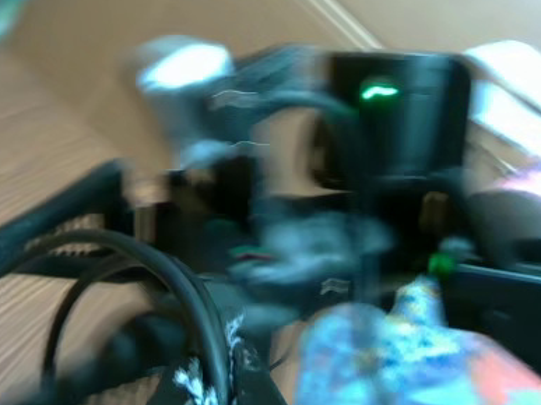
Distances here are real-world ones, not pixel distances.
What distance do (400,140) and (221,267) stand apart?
0.100 meters

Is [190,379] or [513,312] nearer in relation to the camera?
[190,379]

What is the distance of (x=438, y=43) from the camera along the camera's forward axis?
69.1 centimetres

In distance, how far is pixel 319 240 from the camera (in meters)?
0.205

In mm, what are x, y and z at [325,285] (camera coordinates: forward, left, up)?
(204, -24, -37)

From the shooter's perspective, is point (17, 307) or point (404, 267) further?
point (17, 307)

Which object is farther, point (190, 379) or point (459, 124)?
point (459, 124)

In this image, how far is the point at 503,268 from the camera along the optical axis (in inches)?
7.86

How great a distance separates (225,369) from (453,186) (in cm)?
16.8

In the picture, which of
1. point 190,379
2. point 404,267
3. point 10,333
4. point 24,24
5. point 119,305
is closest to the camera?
point 190,379

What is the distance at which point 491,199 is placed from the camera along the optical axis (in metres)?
0.245

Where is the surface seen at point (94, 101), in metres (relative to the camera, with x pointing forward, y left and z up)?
(0.817, 0.329, 0.189)

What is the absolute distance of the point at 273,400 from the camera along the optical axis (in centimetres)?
6.7

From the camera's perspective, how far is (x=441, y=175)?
0.215 meters

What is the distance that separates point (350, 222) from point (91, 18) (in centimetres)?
72.9

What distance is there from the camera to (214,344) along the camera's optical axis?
8.1cm

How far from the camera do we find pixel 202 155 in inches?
6.39

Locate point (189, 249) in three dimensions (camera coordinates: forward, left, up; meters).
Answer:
(0.175, 0.032, -0.018)

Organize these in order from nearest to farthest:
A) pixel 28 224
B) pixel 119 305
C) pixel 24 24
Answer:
pixel 28 224 → pixel 119 305 → pixel 24 24

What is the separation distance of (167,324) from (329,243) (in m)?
0.095

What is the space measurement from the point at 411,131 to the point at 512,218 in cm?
6.3

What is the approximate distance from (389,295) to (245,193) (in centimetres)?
10.4

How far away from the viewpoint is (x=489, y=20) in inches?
26.46
